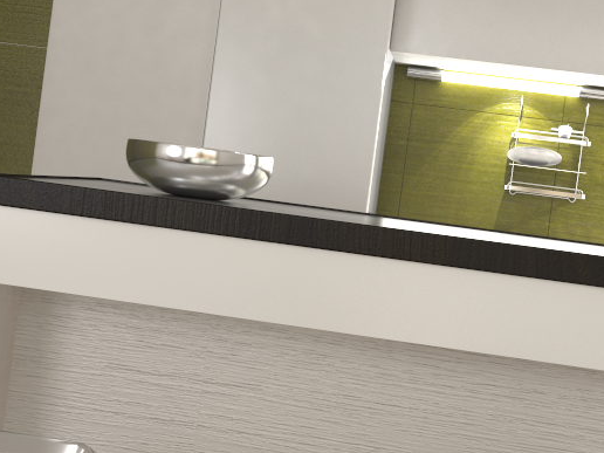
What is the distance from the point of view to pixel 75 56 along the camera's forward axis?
10.8ft

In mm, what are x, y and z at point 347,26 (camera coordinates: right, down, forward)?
(139, -616, 3170)

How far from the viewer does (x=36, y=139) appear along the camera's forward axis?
3320 mm

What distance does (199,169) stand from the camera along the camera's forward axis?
6.76ft

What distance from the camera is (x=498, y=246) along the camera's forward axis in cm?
179

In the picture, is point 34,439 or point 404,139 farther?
point 404,139

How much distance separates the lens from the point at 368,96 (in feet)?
10.4

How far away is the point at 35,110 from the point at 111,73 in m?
0.27

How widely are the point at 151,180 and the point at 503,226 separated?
5.82ft

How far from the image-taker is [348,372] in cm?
205

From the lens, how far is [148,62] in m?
3.26

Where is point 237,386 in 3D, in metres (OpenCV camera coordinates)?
(-0.13, 0.32, 2.08)

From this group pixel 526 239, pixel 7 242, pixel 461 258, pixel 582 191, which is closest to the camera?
pixel 461 258

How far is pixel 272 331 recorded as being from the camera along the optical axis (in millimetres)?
2069

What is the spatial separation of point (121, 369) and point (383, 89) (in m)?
1.43

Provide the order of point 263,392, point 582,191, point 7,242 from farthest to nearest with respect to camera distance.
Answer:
1. point 582,191
2. point 263,392
3. point 7,242

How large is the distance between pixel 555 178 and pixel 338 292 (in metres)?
1.91

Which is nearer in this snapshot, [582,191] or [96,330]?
[96,330]

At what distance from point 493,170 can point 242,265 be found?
1.90 meters

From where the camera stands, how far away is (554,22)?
10.5 feet

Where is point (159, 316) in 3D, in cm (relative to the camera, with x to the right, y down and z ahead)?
(-28, 18, 210)

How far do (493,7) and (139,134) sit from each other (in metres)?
1.18
